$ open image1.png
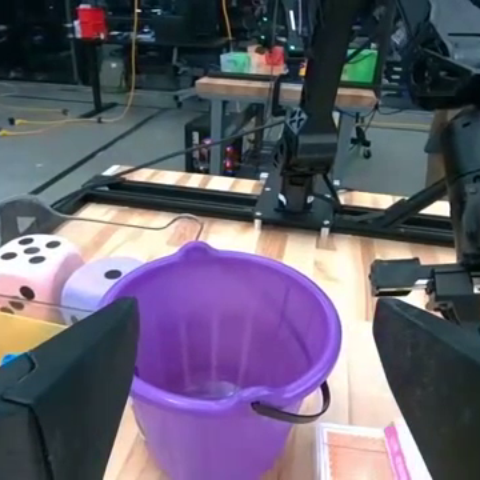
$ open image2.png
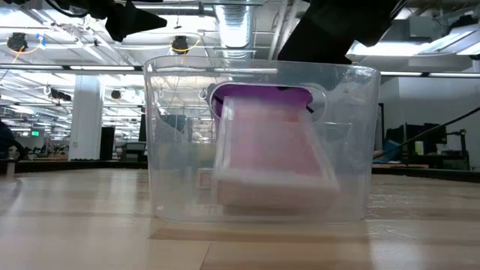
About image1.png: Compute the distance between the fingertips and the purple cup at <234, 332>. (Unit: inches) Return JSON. {"answer_in": 11.2}
